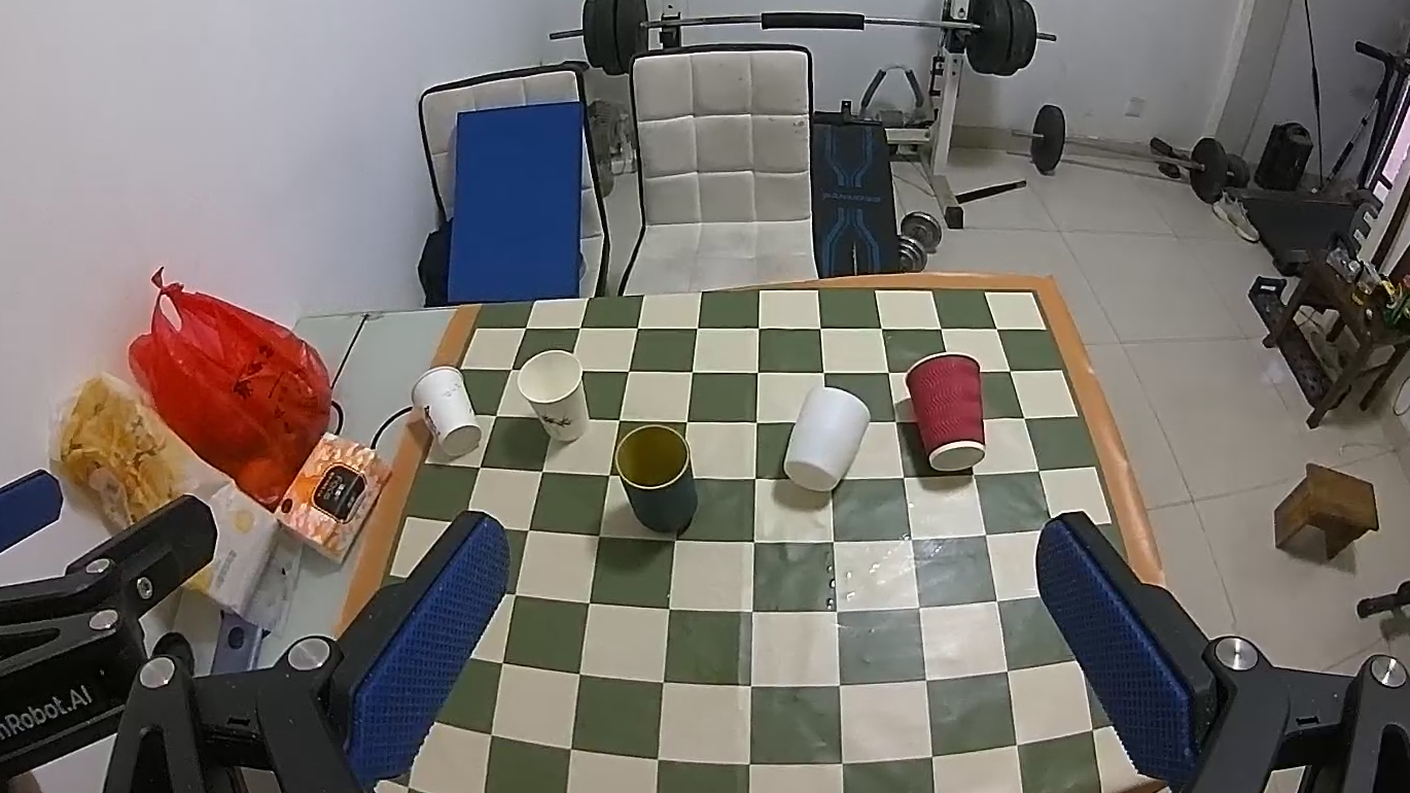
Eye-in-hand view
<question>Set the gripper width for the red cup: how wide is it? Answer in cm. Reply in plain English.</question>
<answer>A gripper closing on the red cup needs an opening of about 7.7 centimetres.</answer>
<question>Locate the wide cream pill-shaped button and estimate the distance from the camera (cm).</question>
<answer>I can't find the wide cream pill-shaped button in this picture.</answer>
